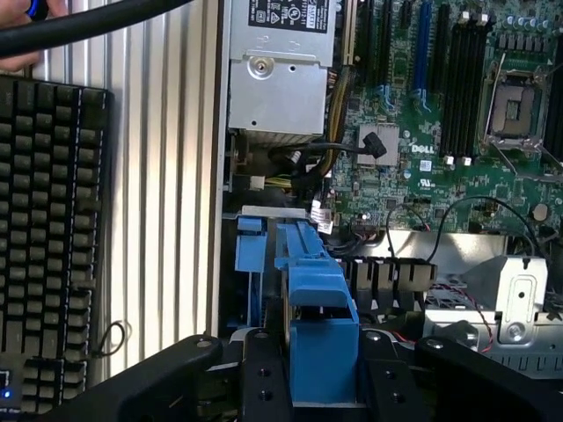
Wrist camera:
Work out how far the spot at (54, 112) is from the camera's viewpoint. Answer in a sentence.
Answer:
It's about 34.2 cm away.
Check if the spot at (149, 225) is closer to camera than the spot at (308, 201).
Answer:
No
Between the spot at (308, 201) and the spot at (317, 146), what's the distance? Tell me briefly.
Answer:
Approximately 6.2 cm.
